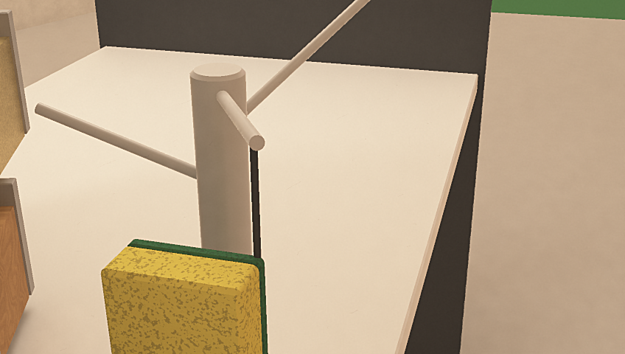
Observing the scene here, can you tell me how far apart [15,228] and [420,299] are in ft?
3.12

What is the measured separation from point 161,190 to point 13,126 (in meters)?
0.26

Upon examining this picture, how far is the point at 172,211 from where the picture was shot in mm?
822

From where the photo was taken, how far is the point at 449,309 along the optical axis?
1.44m

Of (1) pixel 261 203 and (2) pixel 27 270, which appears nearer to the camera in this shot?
(2) pixel 27 270

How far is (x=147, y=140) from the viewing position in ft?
3.29

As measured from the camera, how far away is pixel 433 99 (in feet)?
3.76

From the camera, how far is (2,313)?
0.58 metres

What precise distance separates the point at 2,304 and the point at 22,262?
0.06 metres

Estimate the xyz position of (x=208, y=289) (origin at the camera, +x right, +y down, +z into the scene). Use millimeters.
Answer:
(-40, 44, 309)

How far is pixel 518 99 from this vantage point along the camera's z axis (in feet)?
10.12

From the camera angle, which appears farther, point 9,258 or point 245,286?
point 9,258

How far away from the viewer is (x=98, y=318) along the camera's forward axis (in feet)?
2.12

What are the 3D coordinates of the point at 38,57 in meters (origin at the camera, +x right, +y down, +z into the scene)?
(-1.250, -0.547, 3.643)

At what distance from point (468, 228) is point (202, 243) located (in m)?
0.99

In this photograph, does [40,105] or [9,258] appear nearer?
[40,105]

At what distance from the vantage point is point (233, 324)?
0.31 m

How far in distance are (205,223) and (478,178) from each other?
6.814ft

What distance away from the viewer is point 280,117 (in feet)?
3.53

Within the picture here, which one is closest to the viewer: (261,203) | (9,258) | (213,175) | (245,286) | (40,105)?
(245,286)

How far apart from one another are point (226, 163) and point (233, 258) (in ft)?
0.28

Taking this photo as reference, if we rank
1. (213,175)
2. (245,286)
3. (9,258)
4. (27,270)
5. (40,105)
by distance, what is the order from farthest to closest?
1. (27,270)
2. (9,258)
3. (40,105)
4. (213,175)
5. (245,286)

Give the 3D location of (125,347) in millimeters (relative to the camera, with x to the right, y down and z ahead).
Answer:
(-78, 71, 333)
